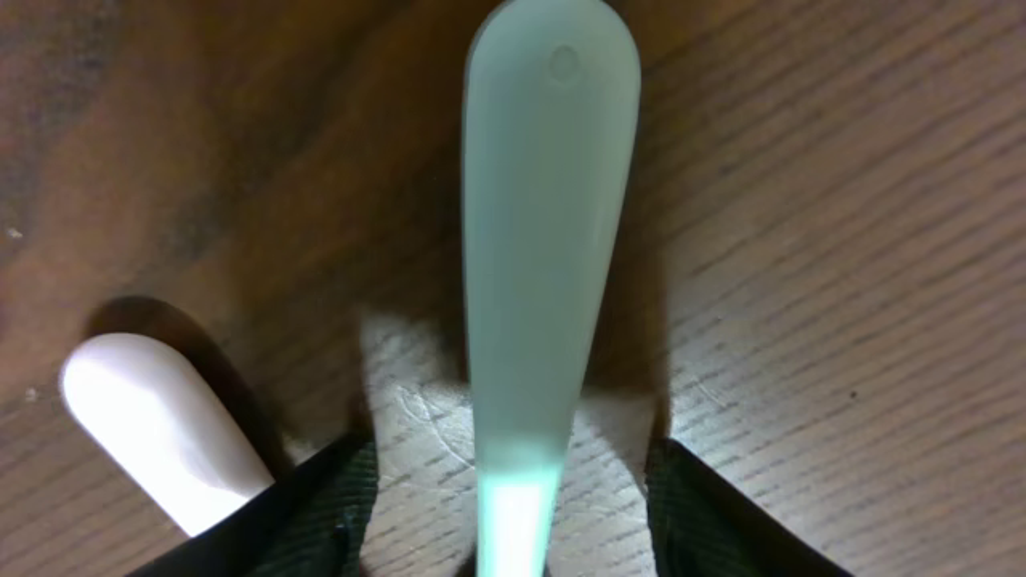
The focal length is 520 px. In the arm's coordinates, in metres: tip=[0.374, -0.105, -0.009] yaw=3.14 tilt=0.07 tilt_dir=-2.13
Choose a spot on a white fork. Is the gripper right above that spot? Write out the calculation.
White fork: pixel (161, 425)
Going straight down, the gripper lands at: (507, 477)
Offset right in the image ~ -0.059 m
Offset up in the image ~ 0.013 m
Image right, in the arm's axes = (cos(yaw), sin(yaw)) = (cos(3.14), sin(3.14)) = (-1.000, 0.002)
Image up, in the arm's axes = (-sin(yaw), cos(yaw)) = (-0.002, -1.000)
Move = offset right * image right + offset up * image up = -0.059 * (-1.000, 0.002) + 0.013 * (-0.002, -1.000) = (0.059, -0.013) m
New position = tip + move = (0.374, -0.105) + (0.059, -0.013) = (0.433, -0.118) m
Distance to move = sqrt(0.059**2 + (-0.013)**2) = 0.060 m
Lined up (within 0.02 m)? 0.060 >= 0.02, so no
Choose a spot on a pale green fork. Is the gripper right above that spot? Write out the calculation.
Pale green fork: pixel (550, 241)
Going straight down, the gripper lands at: (507, 477)
Offset right in the image ~ 0.006 m
Offset up in the image ~ 0.046 m
Image right, in the arm's axes = (cos(yaw), sin(yaw)) = (cos(3.14), sin(3.14)) = (-1.000, 0.002)
Image up, in the arm's axes = (-sin(yaw), cos(yaw)) = (-0.002, -1.000)
Move = offset right * image right + offset up * image up = 0.006 * (-1.000, 0.002) + 0.046 * (-0.002, -1.000) = (-0.006, -0.046) m
New position = tip + move = (0.374, -0.105) + (-0.006, -0.046) = (0.368, -0.151) m
Distance to move = sqrt((-0.006)**2 + (-0.046)**2) = 0.046 m
Lined up (within 0.02 m)? 0.046 >= 0.02, so no
